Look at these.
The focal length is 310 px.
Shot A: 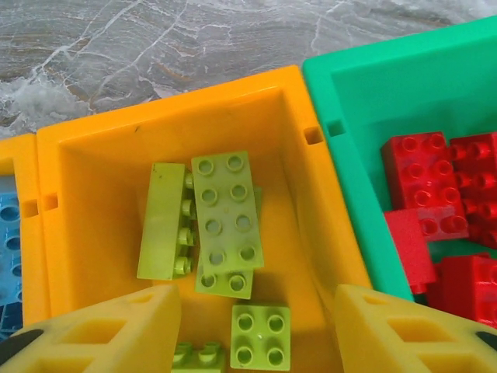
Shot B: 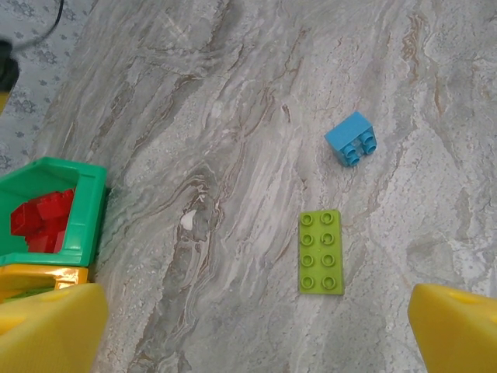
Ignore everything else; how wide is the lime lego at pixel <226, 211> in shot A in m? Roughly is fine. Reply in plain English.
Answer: The lime lego at pixel <226, 211> in shot A is roughly 0.03 m across.
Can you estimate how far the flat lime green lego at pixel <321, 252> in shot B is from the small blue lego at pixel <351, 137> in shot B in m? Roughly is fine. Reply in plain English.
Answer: Measured point to point, the small blue lego at pixel <351, 137> in shot B and the flat lime green lego at pixel <321, 252> in shot B are 0.09 m apart.
